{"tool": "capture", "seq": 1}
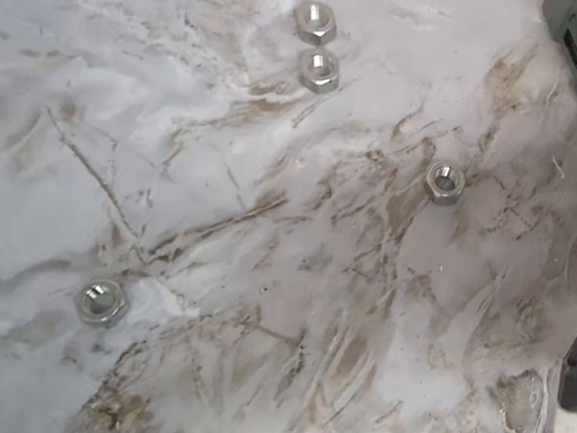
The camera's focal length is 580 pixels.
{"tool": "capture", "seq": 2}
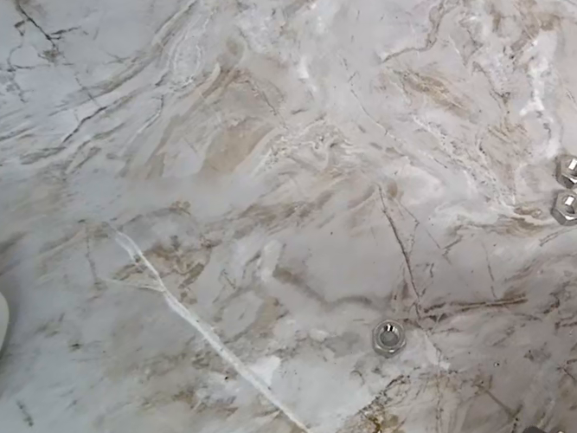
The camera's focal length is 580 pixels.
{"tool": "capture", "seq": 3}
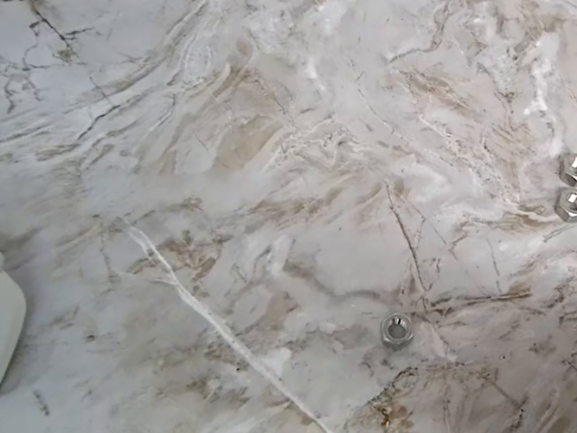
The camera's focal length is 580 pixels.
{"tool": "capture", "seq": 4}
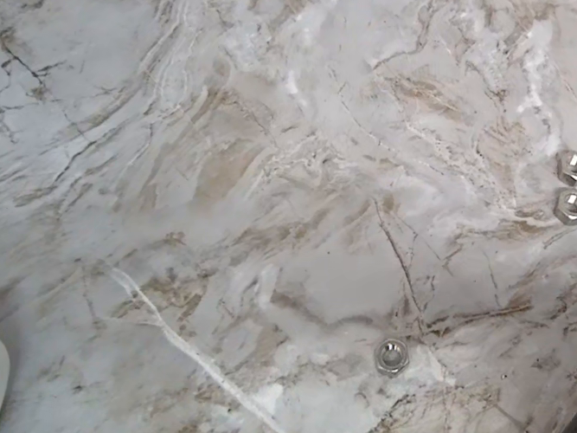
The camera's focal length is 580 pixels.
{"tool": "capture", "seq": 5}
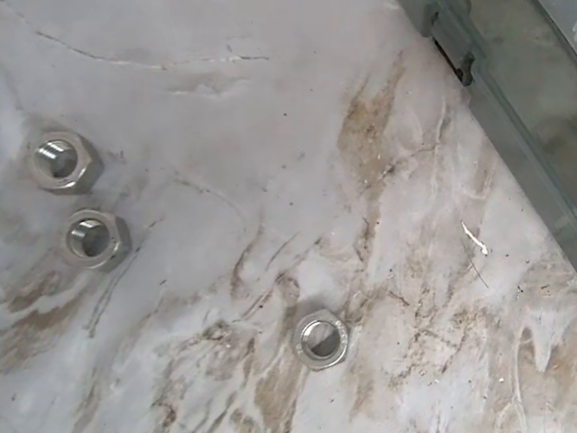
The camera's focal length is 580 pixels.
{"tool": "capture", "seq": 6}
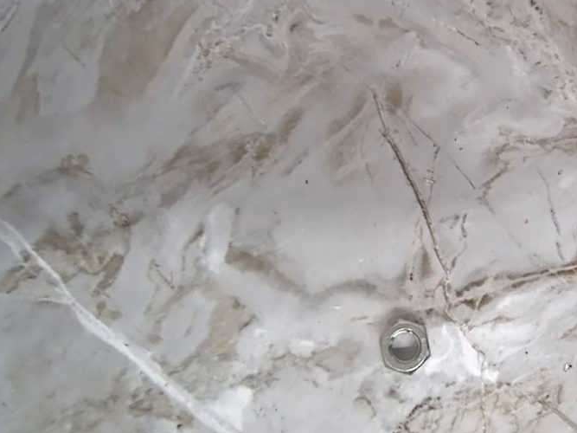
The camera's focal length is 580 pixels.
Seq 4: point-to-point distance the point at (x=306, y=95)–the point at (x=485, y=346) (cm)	23.9
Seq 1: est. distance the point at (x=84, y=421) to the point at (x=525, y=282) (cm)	24.5
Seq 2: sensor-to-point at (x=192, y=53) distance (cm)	52.6
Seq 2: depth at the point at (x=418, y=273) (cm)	42.1
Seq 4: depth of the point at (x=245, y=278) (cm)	43.3
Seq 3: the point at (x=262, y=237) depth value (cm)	45.0
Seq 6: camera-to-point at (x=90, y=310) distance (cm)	30.4
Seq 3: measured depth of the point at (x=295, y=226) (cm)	45.2
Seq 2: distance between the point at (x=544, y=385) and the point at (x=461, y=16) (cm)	33.1
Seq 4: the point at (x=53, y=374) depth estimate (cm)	42.2
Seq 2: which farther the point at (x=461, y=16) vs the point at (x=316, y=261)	point at (x=461, y=16)
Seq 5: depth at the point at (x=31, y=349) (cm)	29.9
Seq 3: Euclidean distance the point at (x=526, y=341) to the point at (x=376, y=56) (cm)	26.9
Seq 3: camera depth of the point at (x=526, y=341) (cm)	39.4
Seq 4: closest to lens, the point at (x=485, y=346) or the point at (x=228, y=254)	point at (x=485, y=346)
